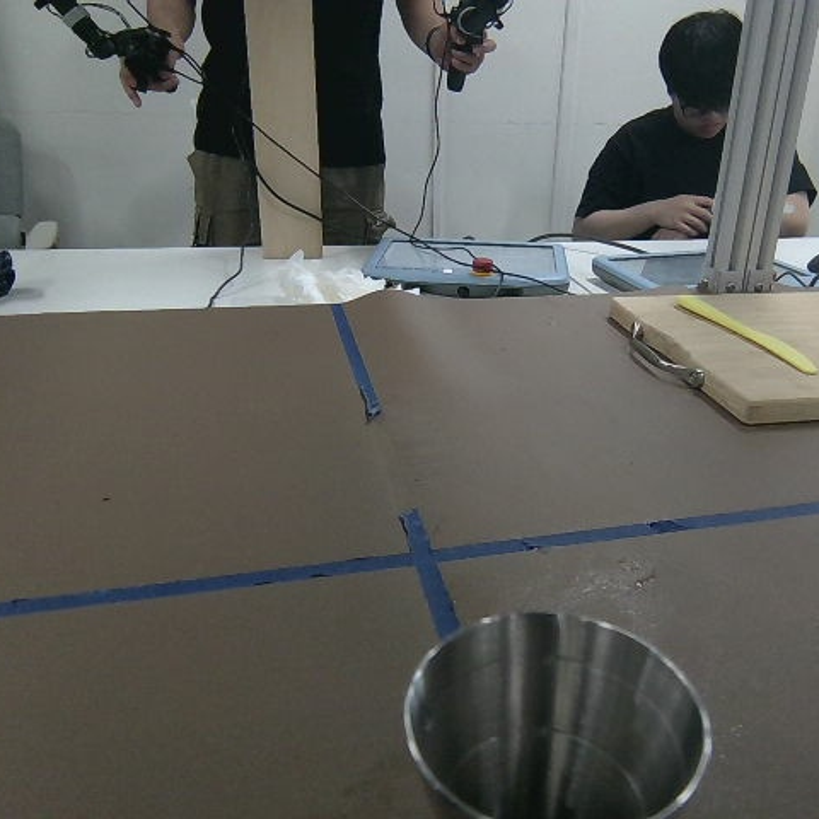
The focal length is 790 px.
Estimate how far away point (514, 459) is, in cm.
45.6
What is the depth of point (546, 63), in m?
2.53
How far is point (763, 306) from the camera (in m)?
0.70
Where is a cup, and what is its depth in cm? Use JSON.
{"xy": [543, 715], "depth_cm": 15.0}
